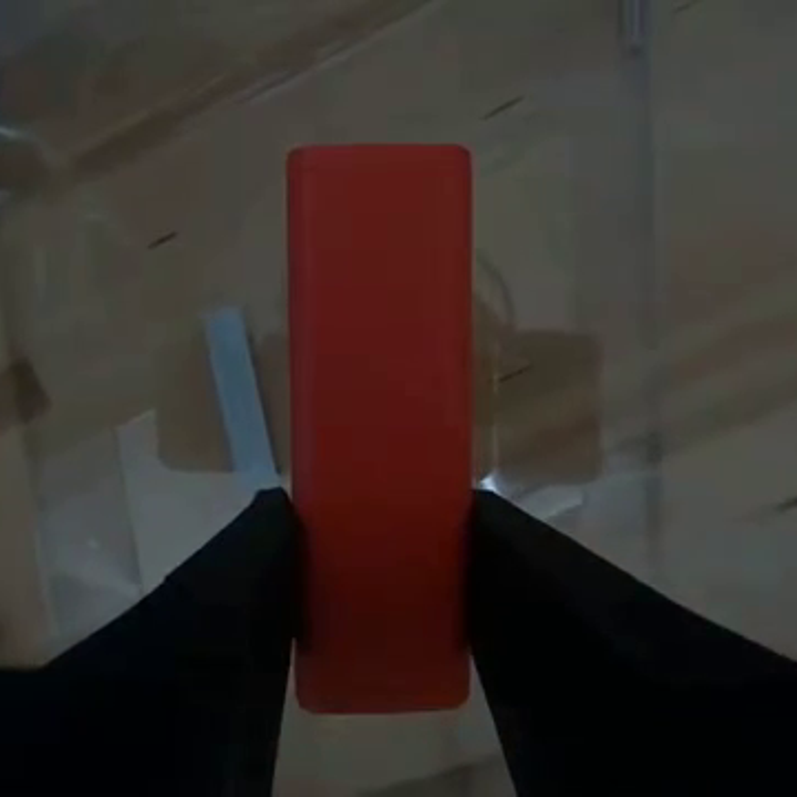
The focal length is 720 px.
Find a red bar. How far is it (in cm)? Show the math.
Location: (377, 198)
Endpoints: (379, 147), (379, 711)
Size in the image = 711 - 147 = 564 px
True size ~ 7.5 cm
Distance = focal length * true size / size in the image = 720 * 7.5 / 564 = 9.6 cm
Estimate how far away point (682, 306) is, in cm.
15.8
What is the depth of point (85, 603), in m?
0.179
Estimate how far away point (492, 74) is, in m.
0.152
